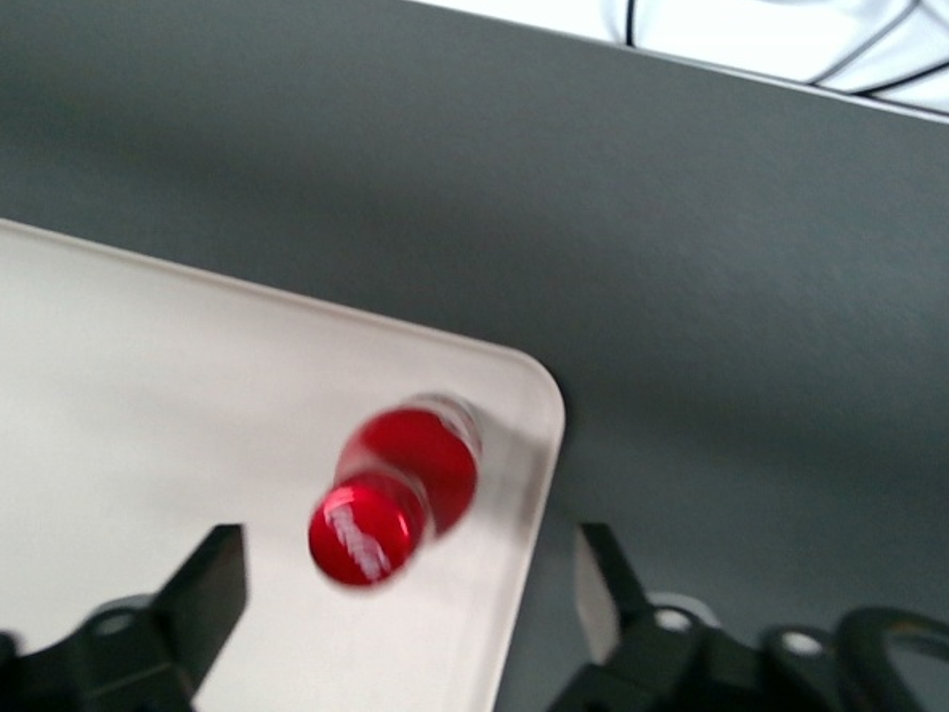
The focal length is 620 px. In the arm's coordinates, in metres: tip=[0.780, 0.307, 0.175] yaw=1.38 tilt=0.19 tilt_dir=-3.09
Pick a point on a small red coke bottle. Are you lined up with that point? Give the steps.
Small red coke bottle: pixel (406, 480)
Where the gripper would land: (407, 533)
Gap right in the picture ≈ -0.002 m
Gap up in the picture ≈ 0.011 m
Picture right, in the arm's axes = (cos(yaw), sin(yaw)) = (cos(1.38), sin(1.38)) = (0.190, 0.982)
Picture up, in the arm's axes = (-sin(yaw), cos(yaw)) = (-0.982, 0.190)
Move = gap right · picture right + gap up · picture up = -0.002 · (0.190, 0.982) + 0.011 · (-0.982, 0.190) = (-0.011, 0.000) m
Target = tip + move = (0.780, 0.307) + (-0.011, 0.000) = (0.769, 0.307) m
Length of the move = √((-0.011)² + 0.000²) = 0.011 m
Lined up (within 0.02 m)? 0.011 < 0.02, so yes
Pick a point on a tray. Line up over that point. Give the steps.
Tray: pixel (124, 403)
Where the gripper would land: (407, 533)
Gap right in the picture ≈ -0.180 m
Gap up in the picture ≈ 0.025 m
Picture right, in the arm's axes = (cos(yaw), sin(yaw)) = (cos(1.38), sin(1.38)) = (0.190, 0.982)
Picture up, in the arm's axes = (-sin(yaw), cos(yaw)) = (-0.982, 0.190)
Move = gap right · picture right + gap up · picture up = -0.180 · (0.190, 0.982) + 0.025 · (-0.982, 0.190) = (-0.059, -0.172) m
Target = tip + move = (0.780, 0.307) + (-0.059, -0.172) = (0.721, 0.135) m
Length of the move = √((-0.059)² + (-0.172)²) = 0.182 m
Lined up already (within 0.02 m)? 0.182 ≥ 0.02, so no
